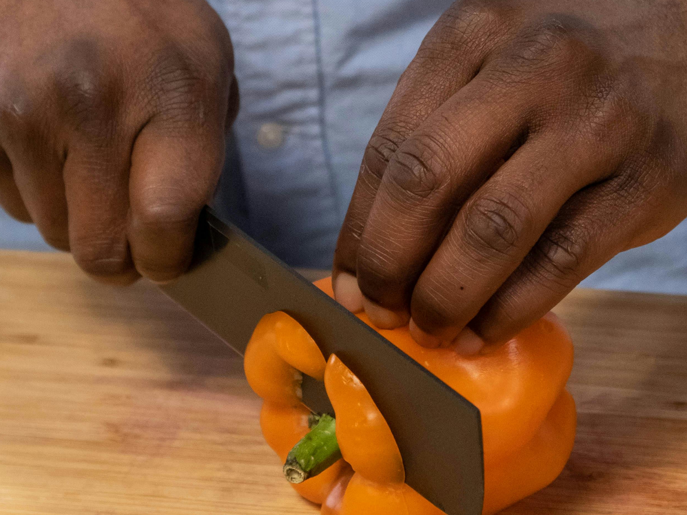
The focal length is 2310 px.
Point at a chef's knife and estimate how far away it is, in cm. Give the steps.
Position in the image: (356, 345)
Edge pixels: (197, 241), (484, 479)
Apparent size = √((484 − 197)² + (479 − 241)²) = 373 px
Physical size ≈ 11.5 cm
Depth = focal length × physical size / apparent size = 2310 × 11.5 / 373 = 71.2 cm
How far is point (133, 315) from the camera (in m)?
0.861
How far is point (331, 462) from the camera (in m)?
0.741
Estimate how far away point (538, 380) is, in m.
0.726
